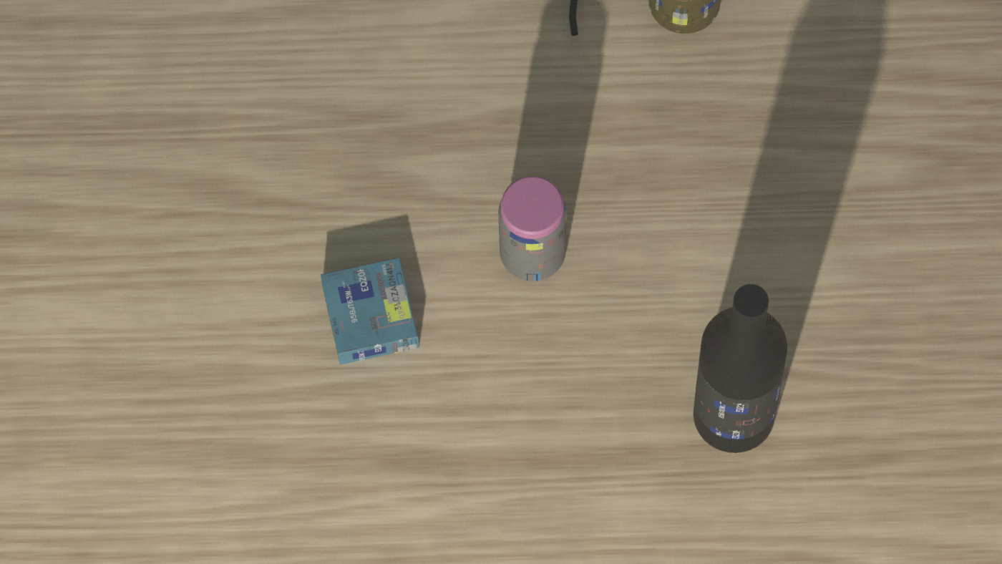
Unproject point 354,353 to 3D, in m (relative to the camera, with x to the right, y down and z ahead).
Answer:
(-0.136, 0.067, 3.360)

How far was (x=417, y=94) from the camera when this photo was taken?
347.6 cm

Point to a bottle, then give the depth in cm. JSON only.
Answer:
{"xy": [740, 373], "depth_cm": 315.8}

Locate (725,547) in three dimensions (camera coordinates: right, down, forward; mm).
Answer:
(205, 243, 3312)

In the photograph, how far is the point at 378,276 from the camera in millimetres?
3377

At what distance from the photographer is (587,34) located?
3.496 m

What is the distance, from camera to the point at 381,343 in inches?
132.04

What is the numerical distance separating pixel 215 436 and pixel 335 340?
0.468 feet

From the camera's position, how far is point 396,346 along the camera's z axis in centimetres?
336.5

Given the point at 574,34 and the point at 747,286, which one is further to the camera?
the point at 574,34

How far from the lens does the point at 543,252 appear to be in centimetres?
333.5

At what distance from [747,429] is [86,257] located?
2.135ft

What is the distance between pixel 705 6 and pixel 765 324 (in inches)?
17.36

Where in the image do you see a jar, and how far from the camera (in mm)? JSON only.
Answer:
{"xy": [532, 228], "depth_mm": 3295}

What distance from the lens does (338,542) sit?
3318 mm

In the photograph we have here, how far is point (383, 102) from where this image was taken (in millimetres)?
3474

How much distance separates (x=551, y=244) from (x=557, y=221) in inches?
1.35

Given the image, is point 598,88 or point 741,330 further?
point 598,88
